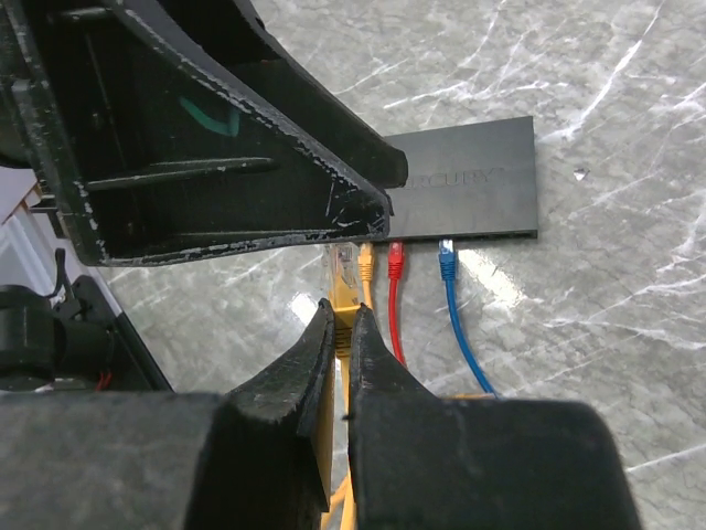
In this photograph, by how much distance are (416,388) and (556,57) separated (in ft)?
1.33

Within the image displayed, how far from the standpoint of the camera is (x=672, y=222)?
325 mm

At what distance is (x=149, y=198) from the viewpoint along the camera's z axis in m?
0.13

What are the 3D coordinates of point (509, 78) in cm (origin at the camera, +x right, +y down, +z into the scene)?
(13.7, -17.0, 39.9)

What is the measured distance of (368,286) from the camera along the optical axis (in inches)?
15.37

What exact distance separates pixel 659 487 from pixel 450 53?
0.40m

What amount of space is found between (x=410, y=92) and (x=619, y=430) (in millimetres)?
344

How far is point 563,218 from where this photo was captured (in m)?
0.35

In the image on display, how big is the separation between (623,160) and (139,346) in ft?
1.67

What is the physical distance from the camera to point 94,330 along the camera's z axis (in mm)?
472

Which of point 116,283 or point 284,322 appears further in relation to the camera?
point 116,283

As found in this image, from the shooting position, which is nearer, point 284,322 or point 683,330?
point 683,330

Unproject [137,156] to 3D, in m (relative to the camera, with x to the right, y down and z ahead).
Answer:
(-0.064, -0.030, 0.123)

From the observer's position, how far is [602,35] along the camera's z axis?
377 millimetres

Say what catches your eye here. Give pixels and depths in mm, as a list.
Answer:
- switch [485,203]: 356 mm

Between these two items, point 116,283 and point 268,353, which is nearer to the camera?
point 268,353

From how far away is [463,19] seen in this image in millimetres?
431

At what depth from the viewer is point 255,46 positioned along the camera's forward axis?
15.5 cm
